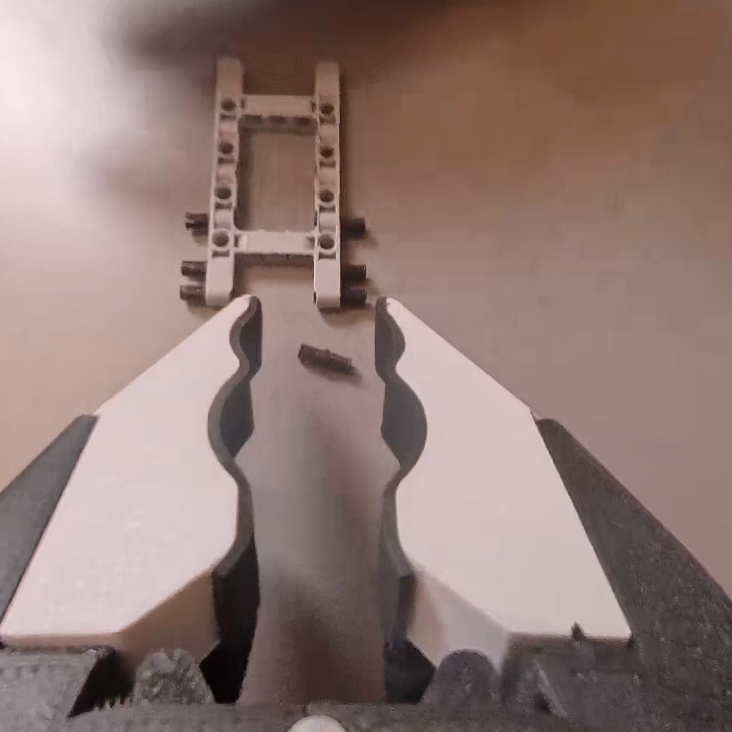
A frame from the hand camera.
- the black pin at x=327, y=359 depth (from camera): 17 cm
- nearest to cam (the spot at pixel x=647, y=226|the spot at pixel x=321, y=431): the spot at pixel x=321, y=431
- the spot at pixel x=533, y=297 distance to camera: 19 cm
